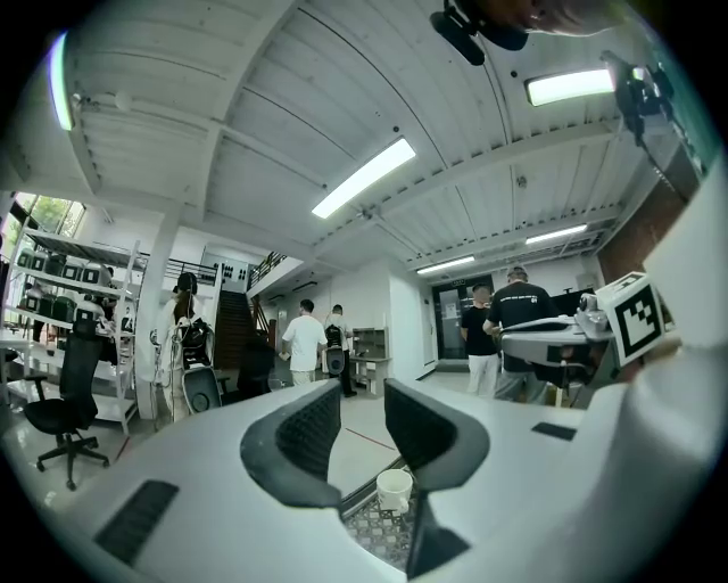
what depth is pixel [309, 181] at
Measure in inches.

approx. 70.1 inches

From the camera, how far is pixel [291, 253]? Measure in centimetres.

approx. 302.3 centimetres

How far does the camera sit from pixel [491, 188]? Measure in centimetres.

approx. 172.0 centimetres

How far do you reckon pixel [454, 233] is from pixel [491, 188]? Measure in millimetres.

approx. 1163 millimetres

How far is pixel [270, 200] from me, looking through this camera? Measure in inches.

approx. 79.7 inches

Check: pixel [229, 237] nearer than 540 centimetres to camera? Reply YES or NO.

YES

